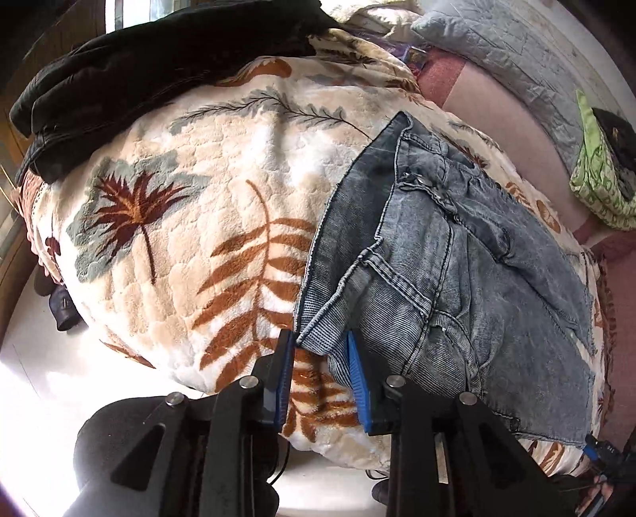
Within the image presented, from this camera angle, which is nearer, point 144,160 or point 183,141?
point 144,160

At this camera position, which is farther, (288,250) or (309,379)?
(288,250)

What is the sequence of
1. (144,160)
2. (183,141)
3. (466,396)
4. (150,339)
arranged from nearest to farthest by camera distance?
(466,396) → (150,339) → (144,160) → (183,141)

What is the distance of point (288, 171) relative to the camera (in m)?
0.194

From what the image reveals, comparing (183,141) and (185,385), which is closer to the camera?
(185,385)

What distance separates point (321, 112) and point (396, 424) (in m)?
0.313

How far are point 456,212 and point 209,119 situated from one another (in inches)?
10.76

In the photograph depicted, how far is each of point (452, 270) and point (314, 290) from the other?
0.113 meters

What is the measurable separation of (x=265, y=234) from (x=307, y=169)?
0.078 m

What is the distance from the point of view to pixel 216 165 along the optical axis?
0.181m

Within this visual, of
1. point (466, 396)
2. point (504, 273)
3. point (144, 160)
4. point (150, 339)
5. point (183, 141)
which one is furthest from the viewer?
point (504, 273)

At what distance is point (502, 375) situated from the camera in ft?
0.530

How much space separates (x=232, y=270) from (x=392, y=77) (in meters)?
0.524

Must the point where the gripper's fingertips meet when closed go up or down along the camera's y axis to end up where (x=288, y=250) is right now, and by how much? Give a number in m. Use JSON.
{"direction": "up", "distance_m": 0.050}

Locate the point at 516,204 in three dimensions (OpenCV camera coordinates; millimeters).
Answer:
(347, -119, 304)

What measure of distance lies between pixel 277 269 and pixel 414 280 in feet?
0.304

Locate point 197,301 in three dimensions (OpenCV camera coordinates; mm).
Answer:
(-76, 18, 142)

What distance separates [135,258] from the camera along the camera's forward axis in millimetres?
139

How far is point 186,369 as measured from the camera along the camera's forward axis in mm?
137

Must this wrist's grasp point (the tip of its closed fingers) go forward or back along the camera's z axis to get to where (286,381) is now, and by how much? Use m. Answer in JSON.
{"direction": "back", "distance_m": 0.046}

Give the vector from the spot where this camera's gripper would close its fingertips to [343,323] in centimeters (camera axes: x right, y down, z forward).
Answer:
(1.5, -0.7, 0.0)

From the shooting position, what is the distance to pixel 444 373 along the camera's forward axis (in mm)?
133

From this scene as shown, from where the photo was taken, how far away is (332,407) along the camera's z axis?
14.2 cm

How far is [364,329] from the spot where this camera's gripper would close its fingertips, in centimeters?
2.8

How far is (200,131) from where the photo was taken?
0.644ft

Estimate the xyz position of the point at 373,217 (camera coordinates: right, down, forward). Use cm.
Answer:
(4.5, -4.5, 18.7)

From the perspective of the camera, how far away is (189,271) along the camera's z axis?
5.72 inches
